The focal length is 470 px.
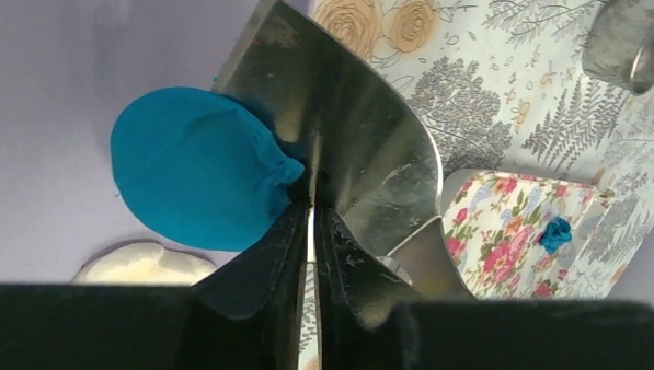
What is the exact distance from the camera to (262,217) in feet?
0.467

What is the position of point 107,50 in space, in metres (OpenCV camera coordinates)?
(-0.070, -0.043, 0.145)

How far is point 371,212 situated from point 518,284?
1.285ft

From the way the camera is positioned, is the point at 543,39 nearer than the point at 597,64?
Yes

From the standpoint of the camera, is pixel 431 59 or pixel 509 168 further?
pixel 509 168

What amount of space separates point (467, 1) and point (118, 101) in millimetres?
176

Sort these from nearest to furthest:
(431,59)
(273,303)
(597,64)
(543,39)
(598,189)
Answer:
(273,303)
(431,59)
(543,39)
(597,64)
(598,189)

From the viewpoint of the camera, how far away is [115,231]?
0.179 m

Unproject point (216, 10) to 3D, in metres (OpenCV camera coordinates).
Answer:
(-0.039, -0.061, 0.160)

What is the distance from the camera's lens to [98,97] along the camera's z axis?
0.492 feet

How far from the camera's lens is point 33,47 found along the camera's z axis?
13.2 cm

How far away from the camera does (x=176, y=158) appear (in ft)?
0.429

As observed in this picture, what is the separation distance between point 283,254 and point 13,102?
100mm

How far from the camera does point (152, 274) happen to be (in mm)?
194

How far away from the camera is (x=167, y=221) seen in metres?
0.139

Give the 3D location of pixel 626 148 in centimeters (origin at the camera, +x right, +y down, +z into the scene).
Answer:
(30.7, -3.8, 48.7)

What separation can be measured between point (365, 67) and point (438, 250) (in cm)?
6.6

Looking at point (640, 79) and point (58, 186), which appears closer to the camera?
point (58, 186)

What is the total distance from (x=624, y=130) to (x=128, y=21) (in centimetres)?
47.5

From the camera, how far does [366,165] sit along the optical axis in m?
0.136

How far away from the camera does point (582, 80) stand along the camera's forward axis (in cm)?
35.6

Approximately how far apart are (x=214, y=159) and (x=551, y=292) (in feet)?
1.651

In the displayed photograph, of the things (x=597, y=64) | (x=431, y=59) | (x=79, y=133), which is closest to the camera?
(x=79, y=133)
